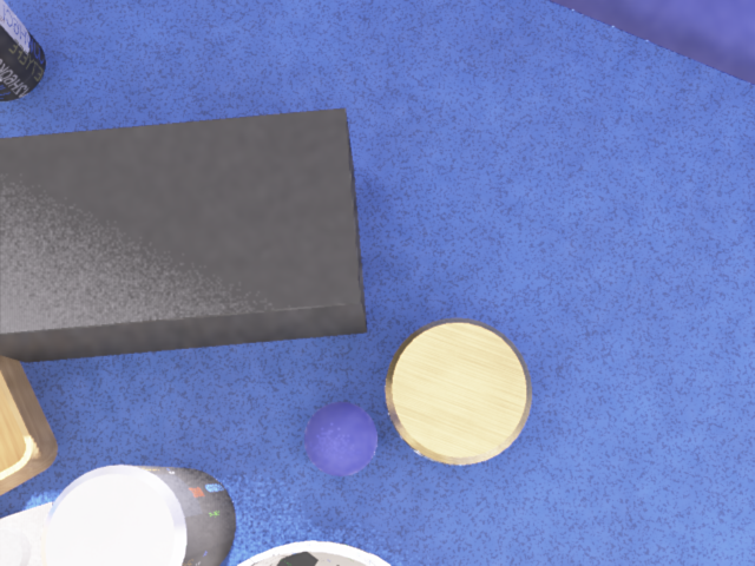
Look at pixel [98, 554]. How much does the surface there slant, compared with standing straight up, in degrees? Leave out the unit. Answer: 90
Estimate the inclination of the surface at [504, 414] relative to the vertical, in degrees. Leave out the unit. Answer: 90
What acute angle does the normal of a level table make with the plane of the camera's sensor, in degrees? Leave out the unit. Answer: 76
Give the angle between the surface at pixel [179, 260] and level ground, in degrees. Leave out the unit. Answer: 0
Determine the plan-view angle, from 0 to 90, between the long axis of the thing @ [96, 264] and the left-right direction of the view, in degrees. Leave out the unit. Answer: 5
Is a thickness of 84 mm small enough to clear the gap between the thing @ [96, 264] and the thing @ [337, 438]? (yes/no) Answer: No.
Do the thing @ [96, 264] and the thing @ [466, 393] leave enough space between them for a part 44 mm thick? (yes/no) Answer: No.
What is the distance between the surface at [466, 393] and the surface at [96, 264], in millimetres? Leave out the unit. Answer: 216
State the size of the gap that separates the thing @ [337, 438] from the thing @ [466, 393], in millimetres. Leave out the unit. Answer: 10
